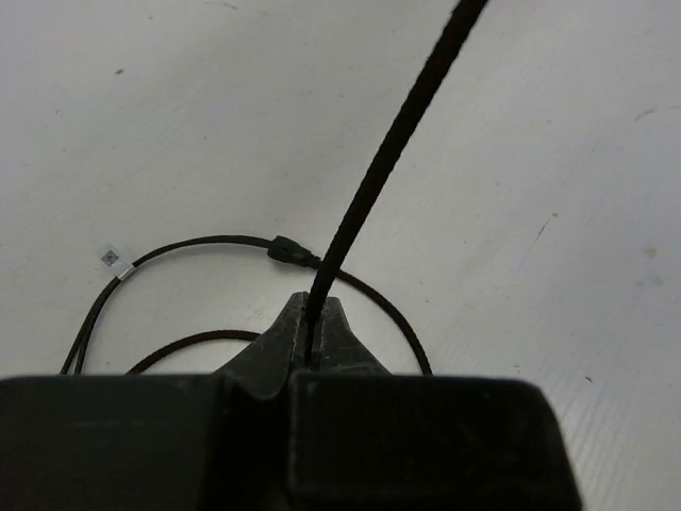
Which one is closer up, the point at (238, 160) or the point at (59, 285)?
the point at (59, 285)

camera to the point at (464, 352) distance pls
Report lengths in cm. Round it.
20 cm

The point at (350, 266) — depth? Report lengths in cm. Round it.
22 cm

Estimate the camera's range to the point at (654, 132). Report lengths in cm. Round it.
25 cm

